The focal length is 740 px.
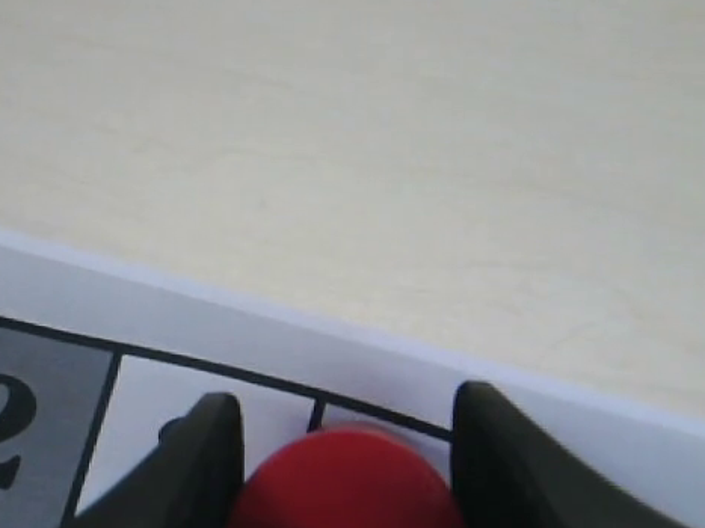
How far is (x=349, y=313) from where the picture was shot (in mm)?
160

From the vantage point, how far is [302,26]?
17.1cm

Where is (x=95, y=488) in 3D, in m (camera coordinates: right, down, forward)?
(-0.055, 0.048, 0.156)

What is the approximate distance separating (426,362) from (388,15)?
3.10 inches

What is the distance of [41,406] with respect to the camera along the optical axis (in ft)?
0.52

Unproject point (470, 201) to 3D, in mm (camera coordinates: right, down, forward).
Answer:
(26, -14, 163)

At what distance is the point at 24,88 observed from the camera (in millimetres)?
171

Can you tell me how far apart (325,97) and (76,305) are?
0.238 feet

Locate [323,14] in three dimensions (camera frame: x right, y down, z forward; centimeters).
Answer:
(-0.7, -5.7, 17.2)

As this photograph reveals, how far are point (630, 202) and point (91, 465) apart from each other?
128mm

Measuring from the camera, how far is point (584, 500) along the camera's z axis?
0.08 meters

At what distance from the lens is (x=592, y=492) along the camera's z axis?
83mm

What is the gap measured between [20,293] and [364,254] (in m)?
0.08

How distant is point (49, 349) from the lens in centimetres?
16.1

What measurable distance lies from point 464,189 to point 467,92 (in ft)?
0.07

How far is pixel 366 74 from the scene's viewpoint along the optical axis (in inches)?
6.65

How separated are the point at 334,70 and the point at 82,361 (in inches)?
3.38

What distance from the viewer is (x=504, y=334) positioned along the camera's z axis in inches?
6.24
